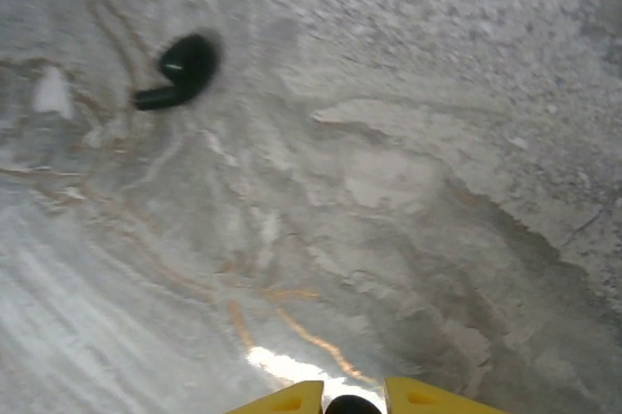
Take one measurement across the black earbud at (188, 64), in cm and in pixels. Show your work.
Physical size: about 2.7 cm
Edge pixels: (156, 108), (207, 39)
Apparent size = sqrt((207 - 156)^2 + (108 - 39)^2) = 86 px
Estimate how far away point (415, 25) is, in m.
0.10
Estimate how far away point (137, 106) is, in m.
0.14
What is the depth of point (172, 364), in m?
0.14
